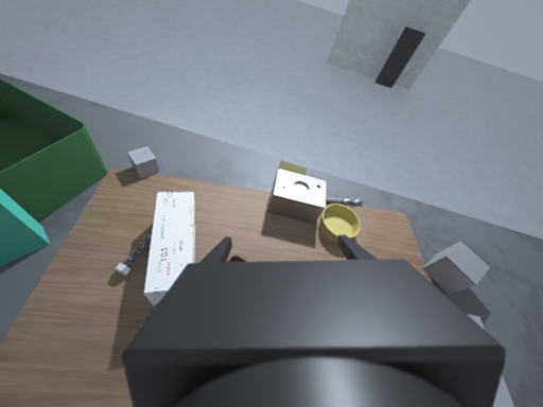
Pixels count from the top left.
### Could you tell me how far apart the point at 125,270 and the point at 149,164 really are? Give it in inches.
6 inches

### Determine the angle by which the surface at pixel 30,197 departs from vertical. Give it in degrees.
0°

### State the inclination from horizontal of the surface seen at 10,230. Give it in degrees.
90°

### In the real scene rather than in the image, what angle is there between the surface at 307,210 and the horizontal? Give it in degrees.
90°

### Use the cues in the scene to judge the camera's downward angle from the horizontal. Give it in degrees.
52°

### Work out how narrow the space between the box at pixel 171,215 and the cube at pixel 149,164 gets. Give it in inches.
3 inches

